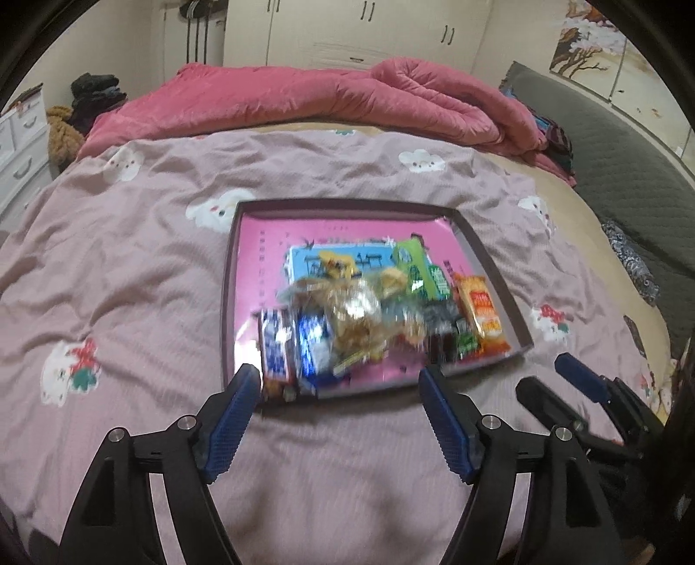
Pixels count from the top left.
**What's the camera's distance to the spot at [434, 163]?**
~18.2 inches

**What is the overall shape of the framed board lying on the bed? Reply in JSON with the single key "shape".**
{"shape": "rectangle"}

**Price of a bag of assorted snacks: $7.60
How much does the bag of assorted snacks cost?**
The bag of assorted snacks costs $7.60.

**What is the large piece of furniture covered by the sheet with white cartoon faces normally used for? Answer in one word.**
Sleeping

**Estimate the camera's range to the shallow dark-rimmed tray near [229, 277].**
~9.2 inches

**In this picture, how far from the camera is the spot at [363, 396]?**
~8.0 inches

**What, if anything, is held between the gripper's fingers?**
Nothing

